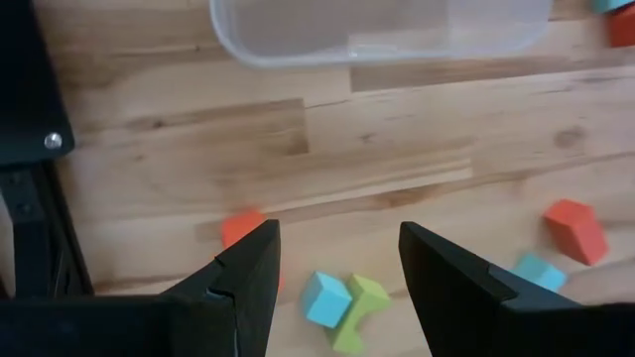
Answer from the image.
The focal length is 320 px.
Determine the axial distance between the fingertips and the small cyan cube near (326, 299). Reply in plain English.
The gripper's remaining advance to be level with the small cyan cube near (326, 299) is 121 millimetres.
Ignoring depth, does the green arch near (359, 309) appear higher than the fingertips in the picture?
No.
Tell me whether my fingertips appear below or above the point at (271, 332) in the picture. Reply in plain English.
The fingertips appear above the point at (271, 332) in the picture.
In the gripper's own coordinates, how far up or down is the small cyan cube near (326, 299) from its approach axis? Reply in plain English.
The up/down move of the end effector in its own frame that lines it up with the small cyan cube near (326, 299) is 129 millimetres down.
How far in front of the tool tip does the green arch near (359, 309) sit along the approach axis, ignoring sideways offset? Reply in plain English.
Along the gripper's pointing direction, the green arch near (359, 309) lies ahead of the fingertips by 125 millimetres.
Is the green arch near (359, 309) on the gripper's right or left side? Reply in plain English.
To reach the green arch near (359, 309), the hand has to go right.
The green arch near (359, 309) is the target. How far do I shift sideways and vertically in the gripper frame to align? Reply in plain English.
The sideways and vertical offset from the gripper's axis to the green arch near (359, 309) is 24 millimetres right and 142 millimetres down.
